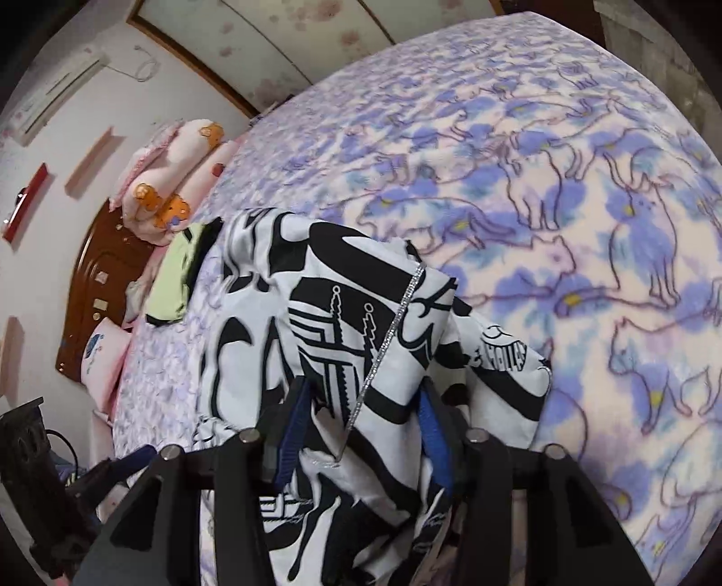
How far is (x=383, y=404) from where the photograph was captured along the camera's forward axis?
0.12m

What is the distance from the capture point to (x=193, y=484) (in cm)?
6.3

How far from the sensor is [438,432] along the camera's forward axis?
0.08 metres

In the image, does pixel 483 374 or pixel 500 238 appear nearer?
pixel 483 374

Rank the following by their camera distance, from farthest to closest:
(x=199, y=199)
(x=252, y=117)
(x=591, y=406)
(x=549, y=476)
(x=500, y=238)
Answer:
1. (x=252, y=117)
2. (x=199, y=199)
3. (x=500, y=238)
4. (x=591, y=406)
5. (x=549, y=476)

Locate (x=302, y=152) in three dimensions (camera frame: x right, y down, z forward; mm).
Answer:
(-139, -365, 553)

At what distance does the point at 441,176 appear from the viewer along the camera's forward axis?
0.881ft

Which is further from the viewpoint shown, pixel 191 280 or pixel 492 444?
pixel 191 280

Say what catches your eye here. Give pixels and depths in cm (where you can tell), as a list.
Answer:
- pink bedding [176,189]: 98.8 cm
- black-and-white garment [342,315]
- bed [586,203]: 16.3 cm

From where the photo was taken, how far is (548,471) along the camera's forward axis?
56 millimetres

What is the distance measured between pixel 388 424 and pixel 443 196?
9.14 inches

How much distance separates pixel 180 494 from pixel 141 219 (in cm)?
156.5

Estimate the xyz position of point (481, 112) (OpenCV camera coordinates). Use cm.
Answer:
(15.8, -26.4, 27.3)

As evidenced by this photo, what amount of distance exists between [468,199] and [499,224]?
1.87 inches

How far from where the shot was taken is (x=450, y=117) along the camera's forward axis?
1.000ft

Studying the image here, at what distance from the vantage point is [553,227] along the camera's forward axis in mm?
179

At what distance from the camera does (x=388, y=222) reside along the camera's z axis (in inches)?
11.28

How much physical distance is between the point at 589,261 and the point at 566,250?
0.069ft
